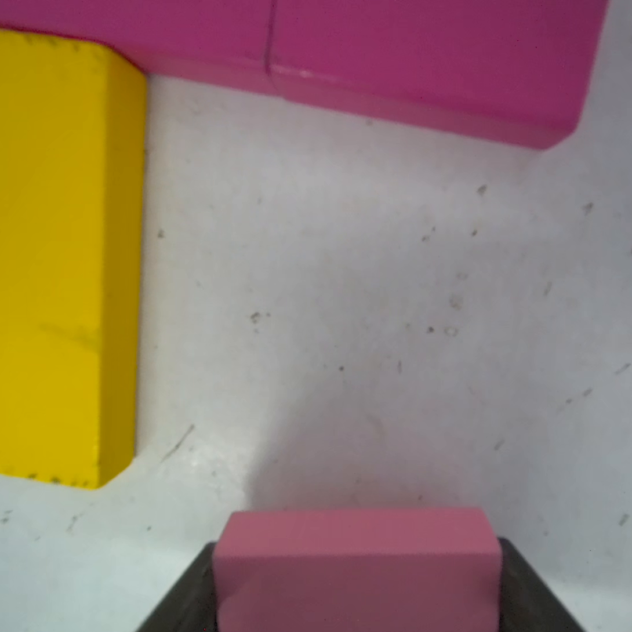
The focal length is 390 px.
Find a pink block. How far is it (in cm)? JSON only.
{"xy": [344, 588], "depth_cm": 8.4}
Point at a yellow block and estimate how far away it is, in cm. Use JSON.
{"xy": [54, 93], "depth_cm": 8.0}
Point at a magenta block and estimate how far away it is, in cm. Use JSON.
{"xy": [196, 39], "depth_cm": 7.7}
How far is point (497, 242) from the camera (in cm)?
9.4
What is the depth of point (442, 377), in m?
0.101
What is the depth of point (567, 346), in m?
0.098
